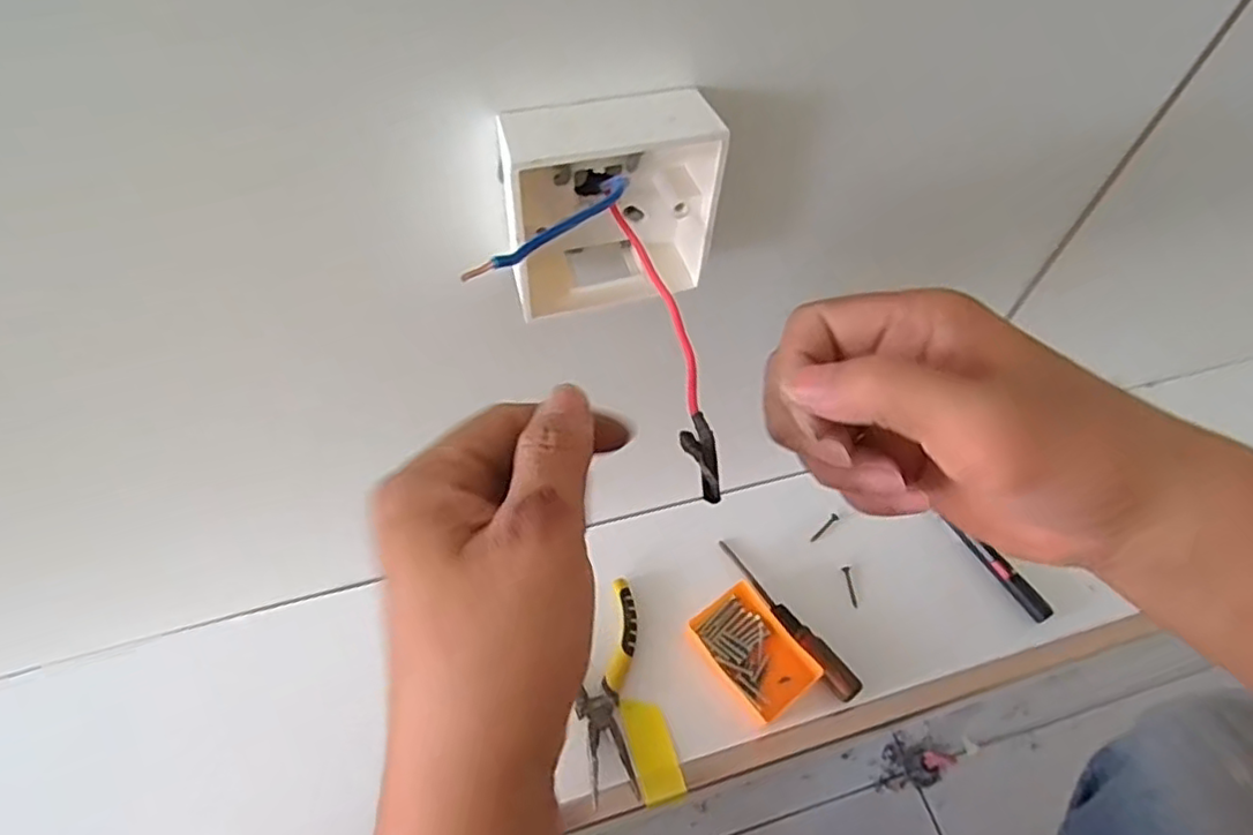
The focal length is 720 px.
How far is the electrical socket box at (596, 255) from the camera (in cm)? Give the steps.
Edges: (497, 145), (730, 145)
Physical size: about 10.1 cm
Size in the image = 730 - 497 = 233 px
Depth = focal length * physical size / size in the image = 720 * 10.1 / 233 = 31.2 cm
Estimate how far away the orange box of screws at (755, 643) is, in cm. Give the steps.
Edges: (712, 602), (796, 700)
Physical size: about 10.3 cm
Size in the image = sqrt((796 - 712)^2 + (700 - 602)^2) = 129 px
Depth = focal length * physical size / size in the image = 720 * 10.3 / 129 = 57.5 cm
